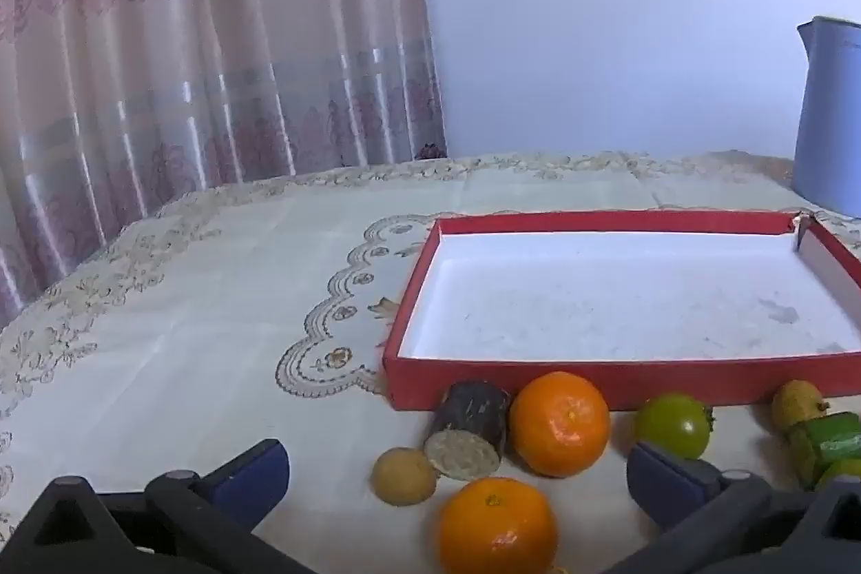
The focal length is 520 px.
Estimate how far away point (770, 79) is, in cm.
90.6
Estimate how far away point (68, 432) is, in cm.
25.7
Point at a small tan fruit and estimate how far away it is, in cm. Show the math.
Location: (405, 477)
Endpoints: (383, 452), (420, 502)
Size in the image = √((420 - 383)² + (502 - 452)²) = 62 px
True size ≈ 2.6 cm
Distance = focal length × true size / size in the image = 520 × 2.6 / 62 = 21.8 cm
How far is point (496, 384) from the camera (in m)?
0.239
